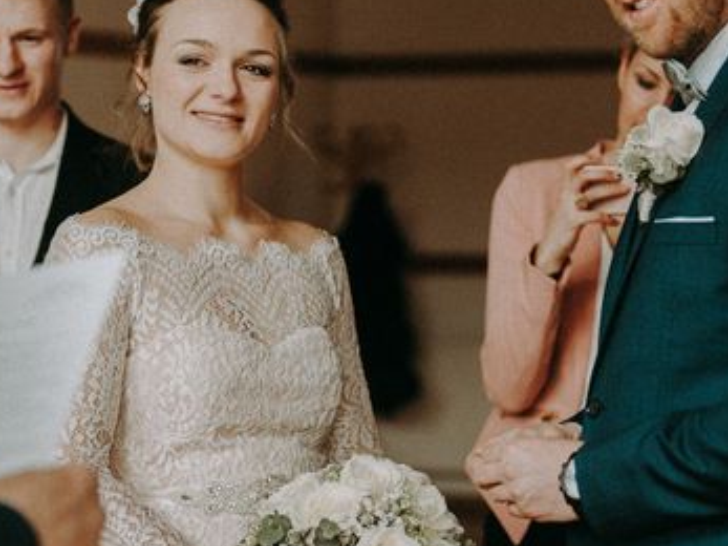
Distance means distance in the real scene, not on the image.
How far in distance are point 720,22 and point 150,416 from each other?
1023mm

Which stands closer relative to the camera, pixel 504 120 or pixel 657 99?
pixel 657 99

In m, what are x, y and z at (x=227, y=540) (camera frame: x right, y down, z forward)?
(-0.20, 0.40, 2.85)

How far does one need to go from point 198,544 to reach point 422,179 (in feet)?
28.9

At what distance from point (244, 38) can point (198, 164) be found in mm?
216

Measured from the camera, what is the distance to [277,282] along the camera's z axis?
9.97ft

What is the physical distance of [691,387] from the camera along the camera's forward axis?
2285 mm

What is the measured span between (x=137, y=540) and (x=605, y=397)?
2.47 feet

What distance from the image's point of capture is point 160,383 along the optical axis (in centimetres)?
283

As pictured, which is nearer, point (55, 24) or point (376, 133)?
point (55, 24)

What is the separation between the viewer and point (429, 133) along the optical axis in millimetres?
11594

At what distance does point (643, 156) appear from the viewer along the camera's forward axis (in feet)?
7.62

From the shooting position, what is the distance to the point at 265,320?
300cm

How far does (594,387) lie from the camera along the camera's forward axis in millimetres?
2428

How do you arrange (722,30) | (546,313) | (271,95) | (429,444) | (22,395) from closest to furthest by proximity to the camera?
(22,395), (722,30), (271,95), (546,313), (429,444)

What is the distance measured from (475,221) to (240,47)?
8391 mm

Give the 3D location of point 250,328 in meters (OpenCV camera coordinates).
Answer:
(-0.17, 0.09, 2.96)

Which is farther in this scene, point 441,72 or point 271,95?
point 441,72

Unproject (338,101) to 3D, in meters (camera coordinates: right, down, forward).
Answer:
(-0.15, -1.05, 11.78)

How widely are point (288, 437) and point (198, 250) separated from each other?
320mm

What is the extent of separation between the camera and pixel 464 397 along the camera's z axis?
11.4m

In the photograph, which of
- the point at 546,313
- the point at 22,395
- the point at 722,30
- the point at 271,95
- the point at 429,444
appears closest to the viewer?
the point at 22,395

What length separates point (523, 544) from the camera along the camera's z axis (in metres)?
4.03
